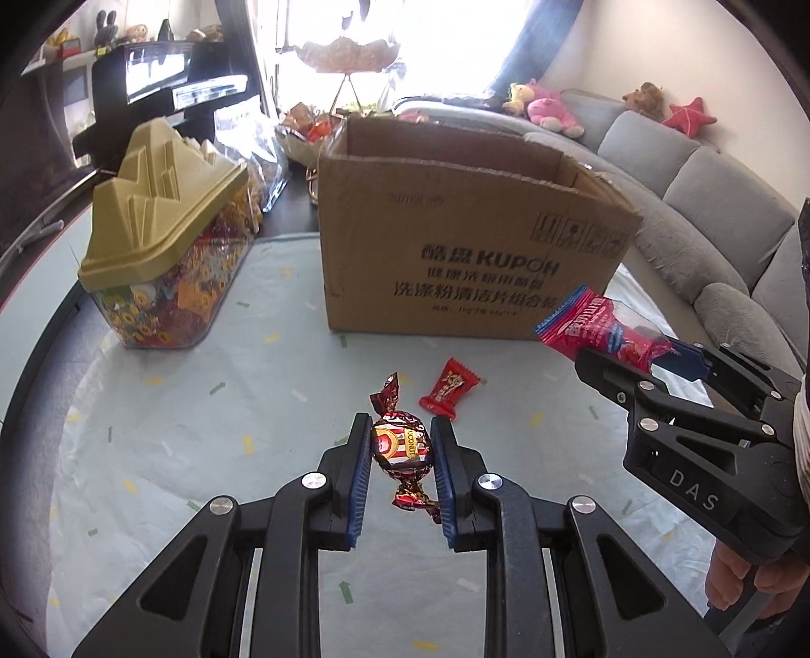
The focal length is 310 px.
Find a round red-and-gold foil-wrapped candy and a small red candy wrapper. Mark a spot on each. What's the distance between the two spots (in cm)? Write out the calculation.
Round red-and-gold foil-wrapped candy: pixel (401, 447), depth: about 10.7 cm
Small red candy wrapper: pixel (448, 388), depth: about 21.8 cm
Difference in the image plane: about 3.4 cm
Depth difference = 21.8 - 10.7 = 11.1 cm
Straight-line distance = sqrt(difference in the image plane^2 + depth difference^2) = sqrt(3.4^2 + 11.1^2) = 11.6 cm
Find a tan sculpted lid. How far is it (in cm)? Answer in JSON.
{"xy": [162, 243], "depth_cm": 17.0}
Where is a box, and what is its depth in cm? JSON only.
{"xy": [466, 243], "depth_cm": 19.2}
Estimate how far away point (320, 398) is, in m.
0.220
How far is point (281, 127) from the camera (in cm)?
33.4
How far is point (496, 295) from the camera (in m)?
0.229
